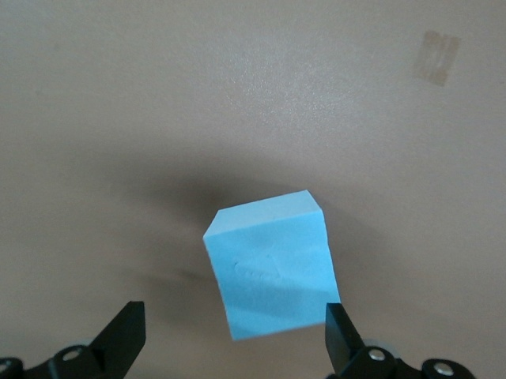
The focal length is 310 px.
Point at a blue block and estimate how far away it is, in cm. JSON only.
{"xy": [266, 245], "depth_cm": 15.1}
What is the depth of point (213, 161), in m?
0.201
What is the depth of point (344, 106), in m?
0.193
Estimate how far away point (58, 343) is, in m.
0.228
